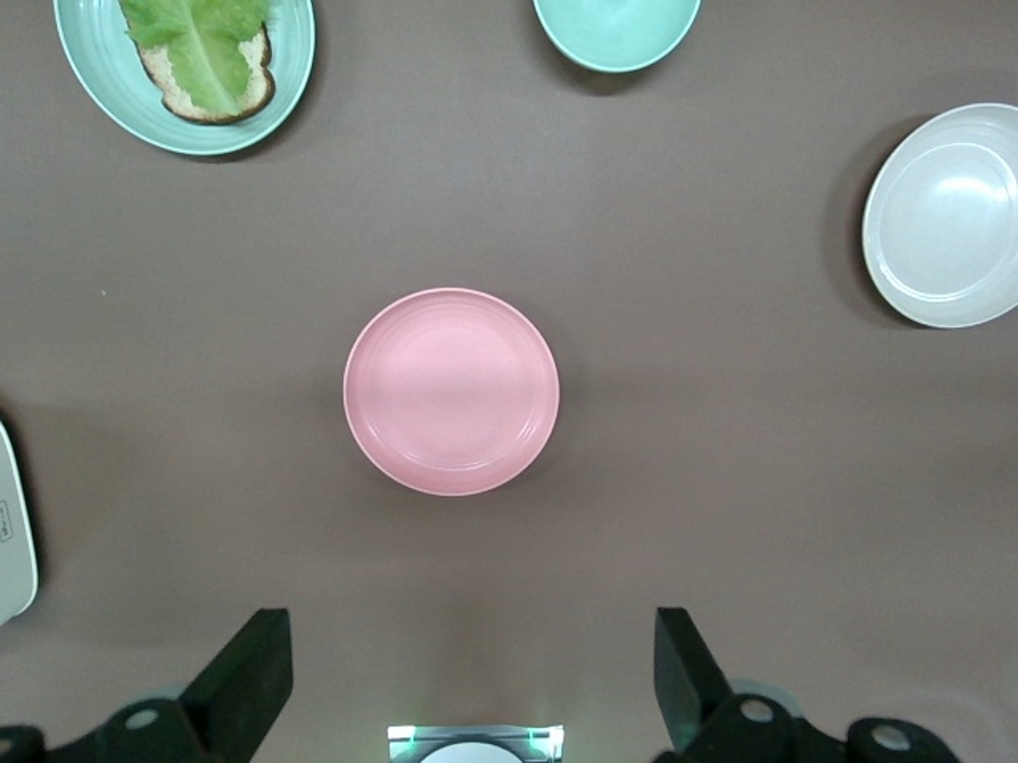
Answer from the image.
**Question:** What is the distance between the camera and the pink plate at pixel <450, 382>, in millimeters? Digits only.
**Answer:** 585

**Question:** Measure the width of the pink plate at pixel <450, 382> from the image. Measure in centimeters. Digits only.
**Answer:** 19.8

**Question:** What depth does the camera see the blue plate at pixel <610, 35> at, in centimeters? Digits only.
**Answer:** 50.3

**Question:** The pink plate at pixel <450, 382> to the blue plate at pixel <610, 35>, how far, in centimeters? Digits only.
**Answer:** 32.7

